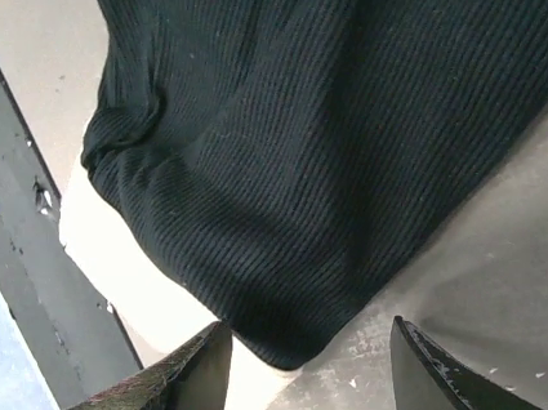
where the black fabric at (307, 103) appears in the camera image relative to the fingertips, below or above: Above.
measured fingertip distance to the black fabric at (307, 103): 64 millimeters.
